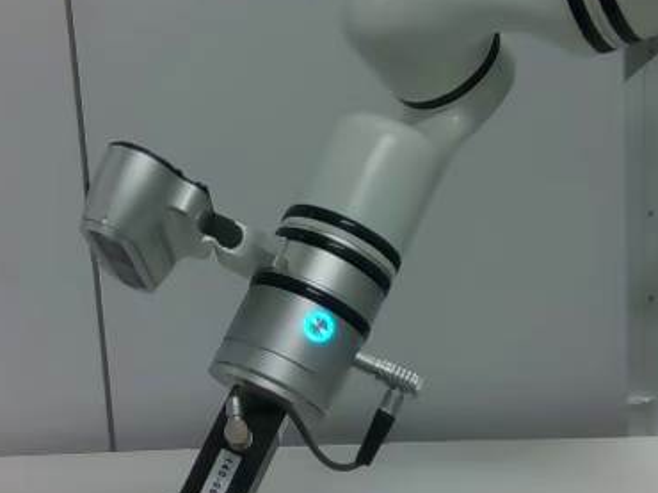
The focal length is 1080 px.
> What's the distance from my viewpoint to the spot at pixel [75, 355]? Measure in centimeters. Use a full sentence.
Along the camera's viewing axis, the spot at pixel [75, 355] is 78.0cm out.
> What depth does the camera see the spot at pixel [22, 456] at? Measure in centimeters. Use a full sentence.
Judging by eye, the spot at pixel [22, 456] is 77.5cm from the camera.
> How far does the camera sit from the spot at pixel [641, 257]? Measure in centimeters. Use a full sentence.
The spot at pixel [641, 257] sits 131.8cm from the camera.
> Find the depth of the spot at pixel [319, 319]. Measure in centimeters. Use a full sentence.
The camera is separated from the spot at pixel [319, 319] by 46.0cm.
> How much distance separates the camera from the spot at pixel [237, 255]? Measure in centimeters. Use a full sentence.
The spot at pixel [237, 255] appears at a camera distance of 49.4cm.
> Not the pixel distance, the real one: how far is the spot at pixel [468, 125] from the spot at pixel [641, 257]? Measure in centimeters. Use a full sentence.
The straight-line distance between the spot at pixel [468, 125] and the spot at pixel [641, 257] is 85.7cm.
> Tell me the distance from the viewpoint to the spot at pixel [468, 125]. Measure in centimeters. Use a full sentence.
The spot at pixel [468, 125] has a depth from the camera of 51.7cm.
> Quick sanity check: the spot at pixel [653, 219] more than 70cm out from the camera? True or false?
True.
